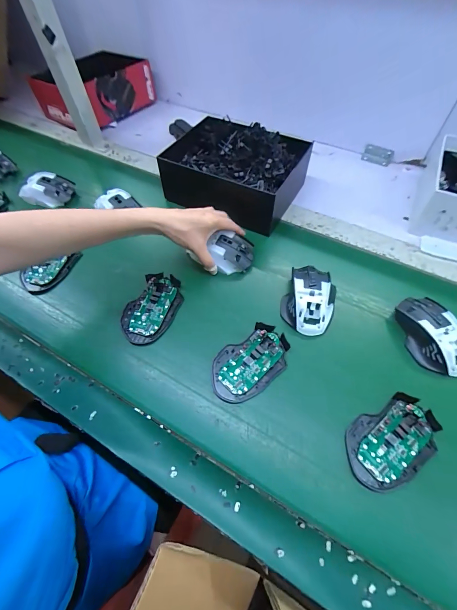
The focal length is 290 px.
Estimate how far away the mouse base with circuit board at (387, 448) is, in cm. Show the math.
Opposite edges: (350, 469), (435, 417)
True size ≈ 11.6 cm
Apparent size = √((435 - 350)² + (469 - 417)²) = 100 px
Depth = focal length · true size / apparent size = 290 · 11.6 / 100 = 33.6 cm
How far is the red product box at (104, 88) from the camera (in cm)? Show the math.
Opposite edges: (40, 107), (150, 68)
True size ≈ 32.6 cm
Apparent size = √((150 - 40)² + (107 - 68)²) = 117 px
Depth = focal length · true size / apparent size = 290 · 32.6 / 117 = 80.8 cm
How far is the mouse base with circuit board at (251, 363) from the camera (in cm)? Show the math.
Opposite edges: (214, 391), (284, 336)
True size ≈ 11.9 cm
Apparent size = √((284 - 214)² + (391 - 336)²) = 89 px
Depth = focal length · true size / apparent size = 290 · 11.9 / 89 = 38.8 cm
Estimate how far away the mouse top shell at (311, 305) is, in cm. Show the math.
Opposite edges: (308, 265), (308, 336)
True size ≈ 10.6 cm
Apparent size = 336 - 265 = 71 px
Depth = focal length · true size / apparent size = 290 · 10.6 / 71 = 43.3 cm
